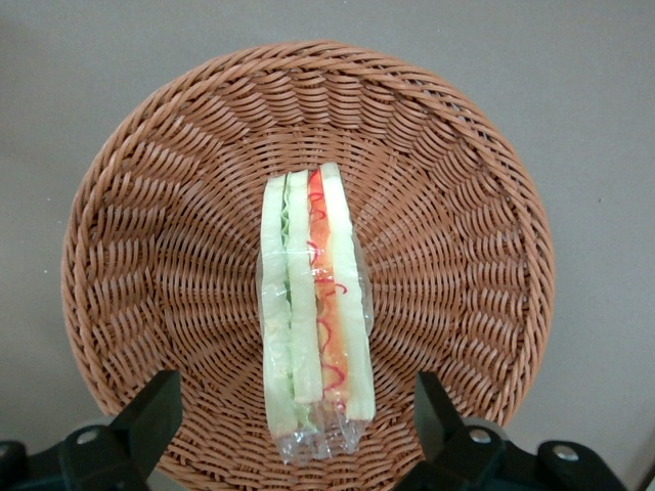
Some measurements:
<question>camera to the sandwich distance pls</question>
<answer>~0.186 m.</answer>
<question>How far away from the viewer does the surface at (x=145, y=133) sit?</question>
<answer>~0.219 m.</answer>
